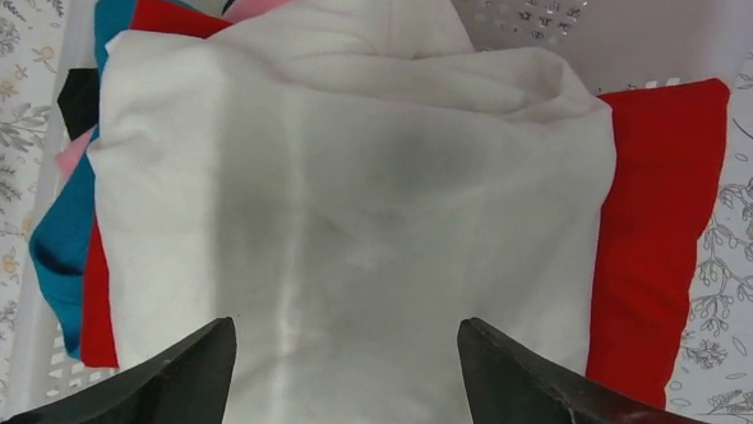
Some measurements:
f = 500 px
- Give the lateral move that would center the gripper on the white basket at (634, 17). Give it in cm. No need to be exact.
= 12 right
- Robot, how far forward along the gripper's pointing direction is the white basket from your fingertips? Give it in cm. No need to be exact. Leave out the unit.
= 13
